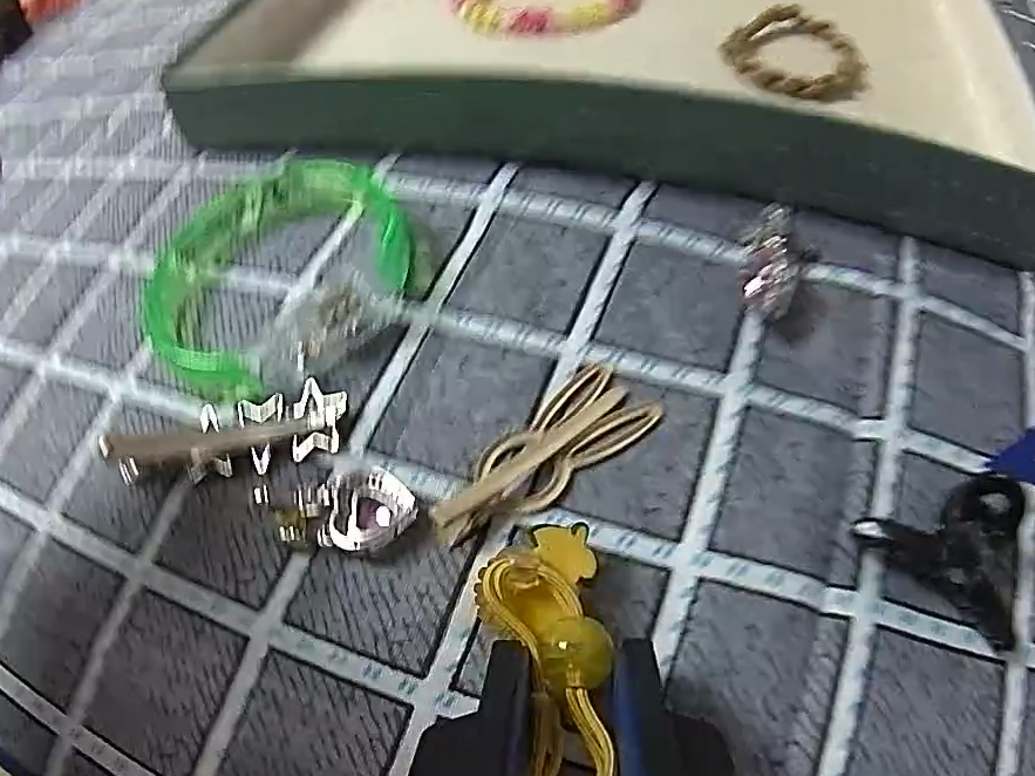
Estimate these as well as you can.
Q: Pulling a string tight with the beige clip at (551, 454) as the anchor and the heart pendant as the far end, which way does it stretch in the image, left or right? Return JSON.
A: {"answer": "left"}
Q: Were this image turned on its side clockwise, would the silver star clip at (235, 436) be shown above or below the beige clip at (551, 454)? Return JSON.
A: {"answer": "above"}
